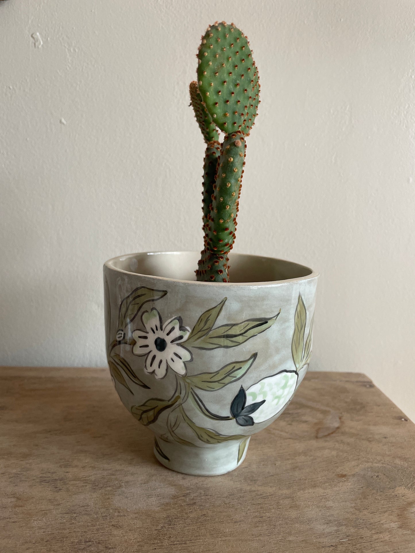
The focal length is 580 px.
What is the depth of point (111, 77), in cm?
54.7
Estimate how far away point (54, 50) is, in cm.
53.9
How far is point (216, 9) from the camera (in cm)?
54.3
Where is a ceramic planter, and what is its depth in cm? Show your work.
Position in the image: (207, 350)
Opposite edges: (188, 473), (233, 254)
Apparent span = √((233 − 188)² + (473 − 254)²) = 224 px
True span ≈ 13.8 cm
Depth = focal length × true span ÷ apparent span = 580 × 13.8 ÷ 224 = 35.7 cm
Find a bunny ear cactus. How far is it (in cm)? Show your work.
Position in the image: (236, 121)
Opposite edges: (216, 280), (232, 23)
Apparent span = √((232 − 216)² + (280 − 23)²) = 257 px
True span ≈ 17.3 cm
Depth = focal length × true span ÷ apparent span = 580 × 17.3 ÷ 257 = 39.0 cm
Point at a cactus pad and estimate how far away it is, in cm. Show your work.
Position in the image: (228, 78)
Opposite edges: (218, 23), (237, 130)
Apparent span = √((237 − 218)² + (130 − 23)²) = 109 px
True span ≈ 7.2 cm
Depth = focal length × true span ÷ apparent span = 580 × 7.2 ÷ 109 = 38.3 cm
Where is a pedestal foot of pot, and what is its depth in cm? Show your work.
Position in the image: (201, 456)
Opposite edges: (156, 457), (244, 456)
Apparent span = √((244 − 156)² + (457 − 456)²) = 88 px
True span ≈ 6.0 cm
Depth = focal length × true span ÷ apparent span = 580 × 6.0 ÷ 88 = 39.5 cm
